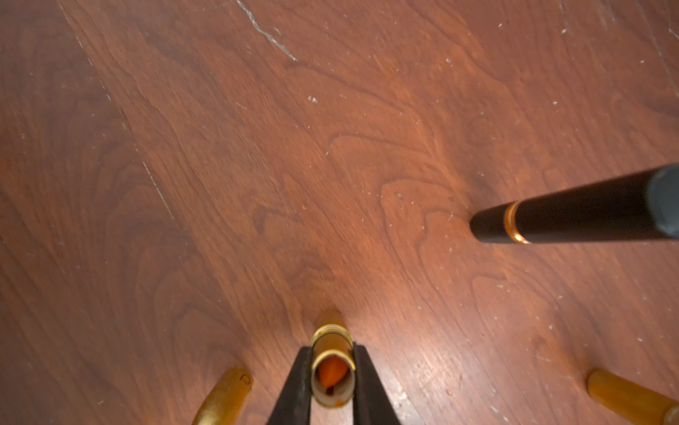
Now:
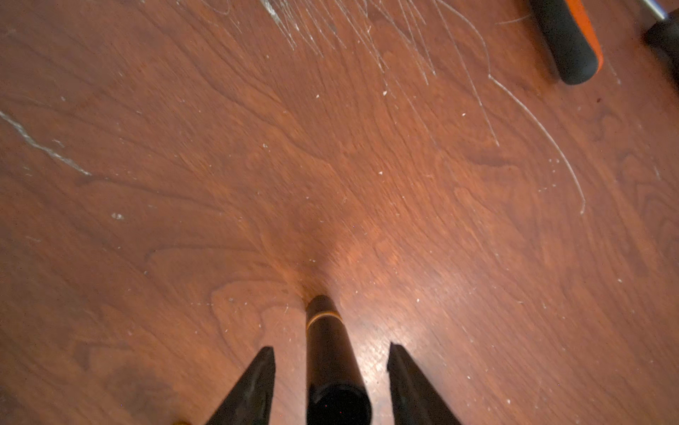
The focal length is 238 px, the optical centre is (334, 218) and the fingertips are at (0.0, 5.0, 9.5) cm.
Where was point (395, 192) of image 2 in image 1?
[569, 124]
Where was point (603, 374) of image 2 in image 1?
out of view
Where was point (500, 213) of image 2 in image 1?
out of view
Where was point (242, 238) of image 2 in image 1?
[417, 139]
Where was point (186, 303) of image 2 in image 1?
[358, 190]
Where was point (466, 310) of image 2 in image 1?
[640, 261]
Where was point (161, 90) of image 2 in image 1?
[365, 2]
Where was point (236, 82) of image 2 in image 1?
[429, 3]
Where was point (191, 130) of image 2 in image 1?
[385, 37]
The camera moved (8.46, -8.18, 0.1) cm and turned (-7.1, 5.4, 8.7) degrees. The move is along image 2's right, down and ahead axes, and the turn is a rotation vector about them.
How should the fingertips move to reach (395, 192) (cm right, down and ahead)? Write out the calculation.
Match in image 1: (569, 124)
Lens distortion: small
Corrected for the turn = (569, 124) rotated by (7.1, -5.4, -8.7) degrees = (523, 64)
Disparity in x = 523 - 395 = 128 px
Pixels from centre = 523 - 334 = 189 px
Depth = (focal length * move right - pixels from centre * move ahead) / disparity = (238 * 8.46 - 189 * 0.1) / 128 = (2013.48 - 18.9) / 128 = 1994.58 / 128 = 15.6 cm
Right of the camera = (x - centre x) * depth / focal length = (395 - 334) * 15.6 / 238 = 4.0 cm
Down from the camera = (y - centre y) * depth / focal length = (192 - 218) * 15.6 / 238 = -1.7 cm
Offset = (right, down, depth) - fingertips = (4.0, -1.7, 15.6) - (0.0, 5.0, 9.5) = (4.0, -6.7, 6.1) cm
Is that point where the fingertips would close? no
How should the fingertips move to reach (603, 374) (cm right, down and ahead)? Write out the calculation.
Match in image 1: out of view, so can't triangulate
Depth: about 18.3 cm
Right of the camera: about 20.8 cm
Down from the camera: about 11.2 cm
Offset = (right, down, depth) - fingertips = (20.8, 11.2, 18.3) - (0.0, 5.0, 9.5) = (20.8, 6.2, 8.8) cm
Is that point where the fingertips would close? no
